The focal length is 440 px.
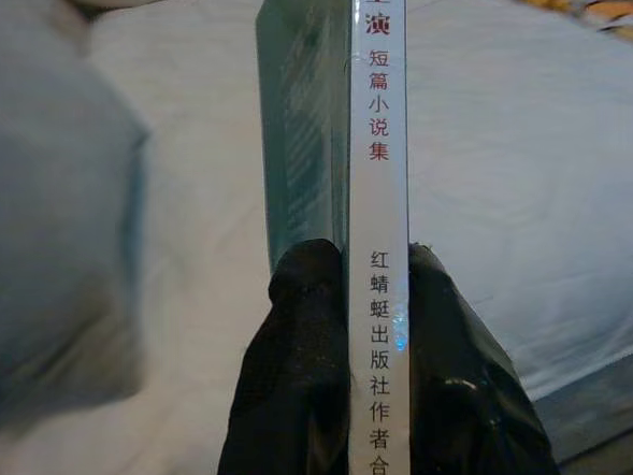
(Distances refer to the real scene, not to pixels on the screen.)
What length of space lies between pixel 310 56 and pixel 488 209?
1.039 ft

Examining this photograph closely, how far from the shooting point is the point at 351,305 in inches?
2.62

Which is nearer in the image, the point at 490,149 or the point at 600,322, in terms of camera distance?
the point at 600,322

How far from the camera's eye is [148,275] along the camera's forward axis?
0.374 m

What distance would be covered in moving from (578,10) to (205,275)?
2.278ft

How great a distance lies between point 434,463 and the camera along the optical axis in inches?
2.37

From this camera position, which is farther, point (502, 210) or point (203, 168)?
point (203, 168)

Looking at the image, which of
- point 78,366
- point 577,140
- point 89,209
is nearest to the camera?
point 78,366

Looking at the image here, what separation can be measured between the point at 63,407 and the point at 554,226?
15.94 inches

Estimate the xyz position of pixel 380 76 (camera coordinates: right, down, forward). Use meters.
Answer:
(0.011, -0.027, 0.073)

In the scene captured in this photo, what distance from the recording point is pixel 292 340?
0.063m

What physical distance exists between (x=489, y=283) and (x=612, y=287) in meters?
0.113

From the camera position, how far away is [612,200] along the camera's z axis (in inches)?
15.49

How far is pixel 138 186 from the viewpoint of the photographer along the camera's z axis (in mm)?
469

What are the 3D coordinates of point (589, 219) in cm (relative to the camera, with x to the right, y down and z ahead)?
(24.4, -1.6, 38.3)

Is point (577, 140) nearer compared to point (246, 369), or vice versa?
point (246, 369)

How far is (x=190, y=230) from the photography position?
410 millimetres

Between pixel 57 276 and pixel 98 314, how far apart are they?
45mm

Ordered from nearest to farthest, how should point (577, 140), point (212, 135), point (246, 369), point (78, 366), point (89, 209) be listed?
point (246, 369) < point (78, 366) < point (89, 209) < point (577, 140) < point (212, 135)

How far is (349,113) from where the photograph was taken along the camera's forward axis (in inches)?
2.84

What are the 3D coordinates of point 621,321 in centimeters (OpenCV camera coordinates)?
(26.6, 7.3, 37.4)

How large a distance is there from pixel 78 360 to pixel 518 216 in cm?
36.4

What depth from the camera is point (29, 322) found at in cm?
25.9
